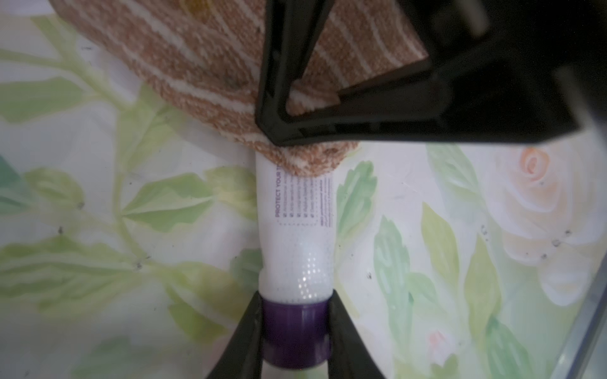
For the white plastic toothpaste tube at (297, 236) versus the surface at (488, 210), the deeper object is the surface at (488, 210).
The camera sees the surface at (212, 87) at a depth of 9 cm.
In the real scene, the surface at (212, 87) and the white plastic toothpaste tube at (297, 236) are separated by 7 cm, point to point.
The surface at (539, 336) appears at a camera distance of 13 cm.
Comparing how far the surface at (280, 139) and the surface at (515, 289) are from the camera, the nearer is the surface at (280, 139).
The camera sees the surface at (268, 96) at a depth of 8 cm.
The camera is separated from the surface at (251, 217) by 10 cm.
